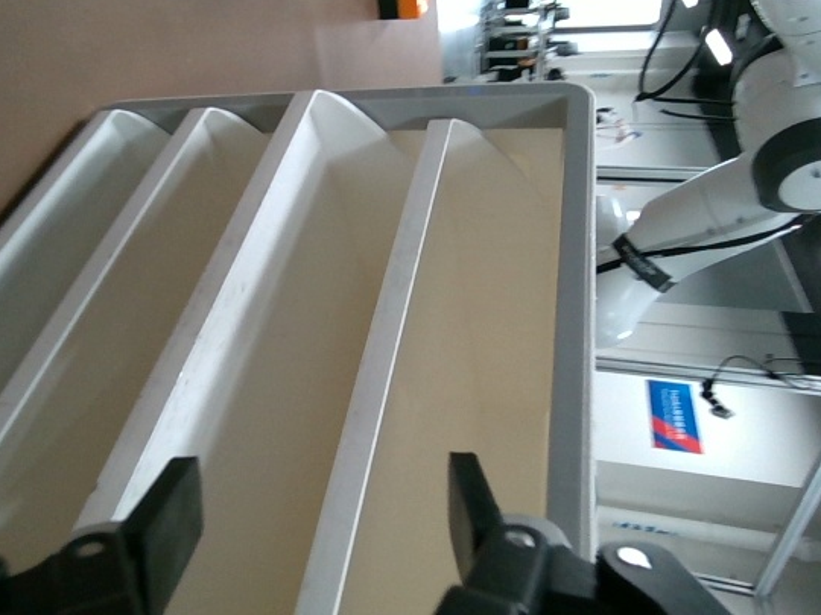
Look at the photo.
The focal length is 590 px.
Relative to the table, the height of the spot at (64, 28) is 0 mm.
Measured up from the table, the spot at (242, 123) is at 105 mm.
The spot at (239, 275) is 154 mm above the table.
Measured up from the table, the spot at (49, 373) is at 88 mm.
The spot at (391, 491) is 226 mm above the table.
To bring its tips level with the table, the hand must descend 214 mm.
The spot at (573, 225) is 278 mm above the table.
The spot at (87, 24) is 0 mm above the table.
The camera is 270 mm above the table.
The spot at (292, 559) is 194 mm above the table.
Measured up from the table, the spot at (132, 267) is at 91 mm.
